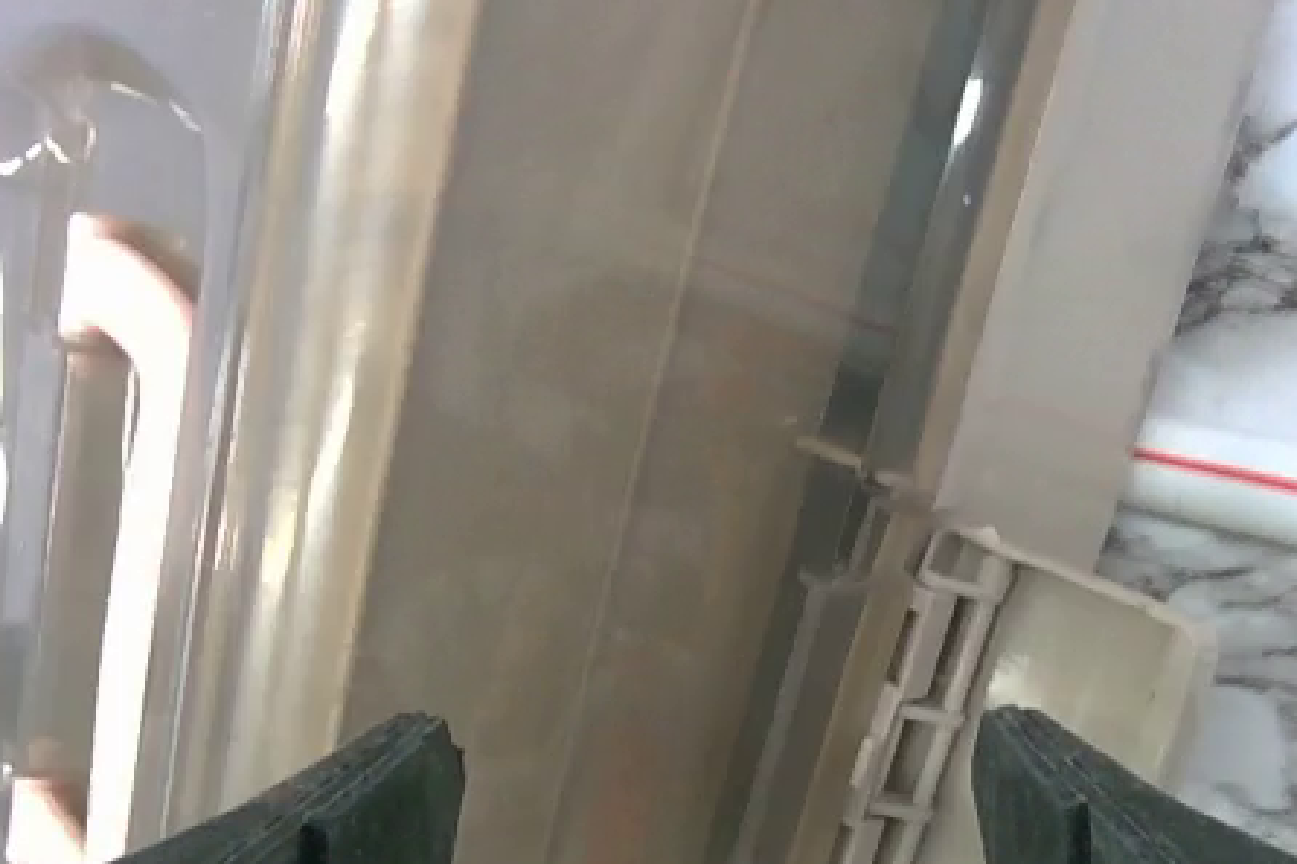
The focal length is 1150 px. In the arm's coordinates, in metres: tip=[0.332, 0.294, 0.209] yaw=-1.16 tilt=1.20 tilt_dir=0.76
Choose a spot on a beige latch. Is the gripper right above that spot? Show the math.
Beige latch: pixel (940, 728)
Spot straight below the gripper: (1227, 768)
Error right in the image ≈ -0.011 m
Error up in the image ≈ 0.006 m
Image right, in the arm's axes = (cos(yaw), sin(yaw)) = (cos(-1.16), sin(-1.16)) = (0.399, -0.917)
Image up, in the arm's axes = (-sin(yaw), cos(yaw)) = (0.917, 0.399)
Move = error right · image right + error up · image up = -0.011 · (0.399, -0.917) + 0.006 · (0.917, 0.399) = (0.001, 0.012) m
Goal = tip + move = (0.332, 0.294) + (0.001, 0.012) = (0.333, 0.306) m
Length of the move = √(0.001² + 0.012²) = 0.012 m
Lined up (within 0.02 m)? 0.012 < 0.02, so yes
